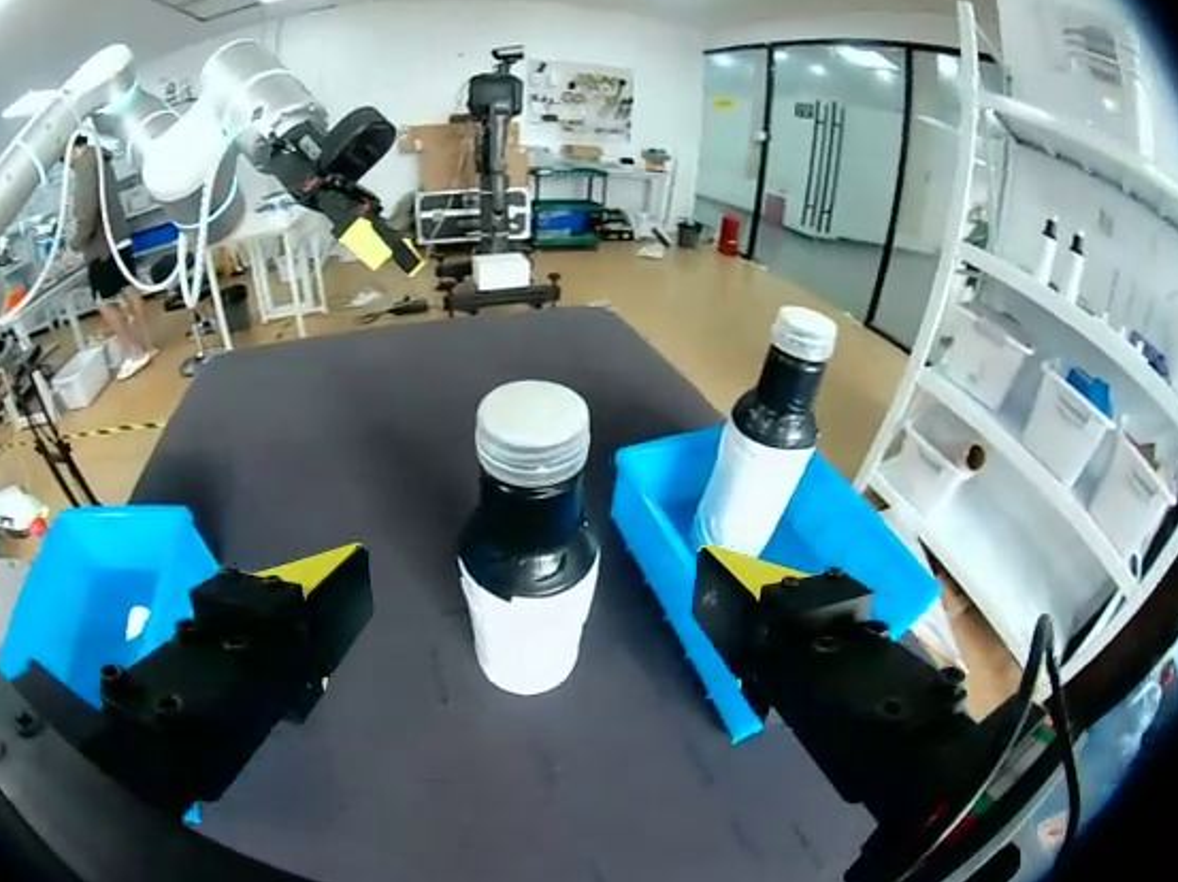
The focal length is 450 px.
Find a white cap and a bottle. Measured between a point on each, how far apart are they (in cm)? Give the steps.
White cap: at (531, 439), depth ≈ 14.5 cm
Bottle: at (770, 442), depth ≈ 25.0 cm
Difference in the image plane ≈ 13.9 cm
Depth difference = 25.0 - 14.5 = 10.5 cm
Straight-line distance = √(difference in the image plane² + depth difference²) = √(13.9² + 10.5²) = 17.4 cm
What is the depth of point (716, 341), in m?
2.432
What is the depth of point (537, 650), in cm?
19.9
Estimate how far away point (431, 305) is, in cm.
268.9
